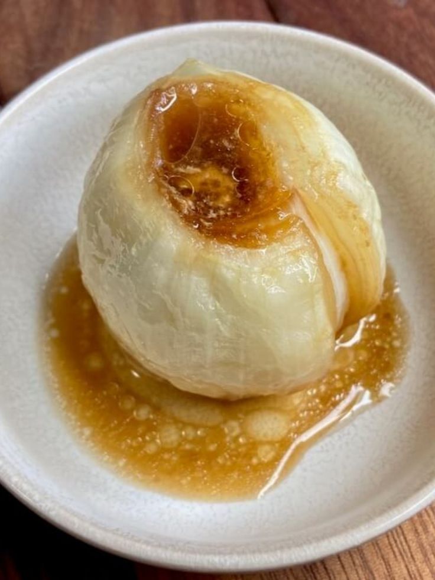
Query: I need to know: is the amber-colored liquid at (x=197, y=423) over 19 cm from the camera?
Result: yes
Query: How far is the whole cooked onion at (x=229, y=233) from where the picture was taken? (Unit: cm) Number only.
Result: 26.2
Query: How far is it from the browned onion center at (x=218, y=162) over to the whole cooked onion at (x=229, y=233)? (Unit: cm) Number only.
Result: 2.1
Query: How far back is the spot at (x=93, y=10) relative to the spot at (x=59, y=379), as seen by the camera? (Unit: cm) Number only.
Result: 7.7
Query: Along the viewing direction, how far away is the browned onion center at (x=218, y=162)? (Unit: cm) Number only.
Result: 27.2
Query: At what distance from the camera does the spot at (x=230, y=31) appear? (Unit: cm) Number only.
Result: 33.4
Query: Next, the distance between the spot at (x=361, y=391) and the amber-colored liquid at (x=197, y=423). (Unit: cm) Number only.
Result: 4.5
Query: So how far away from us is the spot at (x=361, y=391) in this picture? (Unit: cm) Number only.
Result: 29.9
